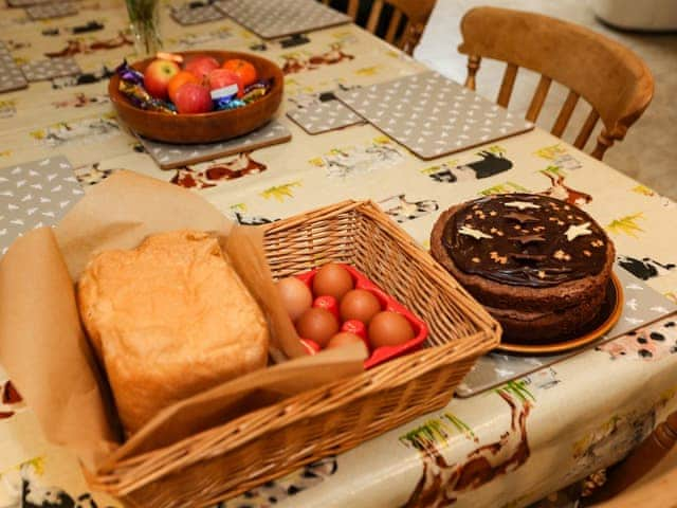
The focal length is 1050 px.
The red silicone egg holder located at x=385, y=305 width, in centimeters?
About 8.6 cm.

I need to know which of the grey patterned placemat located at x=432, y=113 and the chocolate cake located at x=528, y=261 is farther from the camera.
The grey patterned placemat.

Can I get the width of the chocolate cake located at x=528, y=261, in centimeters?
About 17.0 cm.

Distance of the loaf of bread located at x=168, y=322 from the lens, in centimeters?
About 88.1 cm.

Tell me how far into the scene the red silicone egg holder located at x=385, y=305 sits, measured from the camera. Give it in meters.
About 0.987 m.

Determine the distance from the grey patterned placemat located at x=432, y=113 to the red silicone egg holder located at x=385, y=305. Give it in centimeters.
About 46.9 cm.

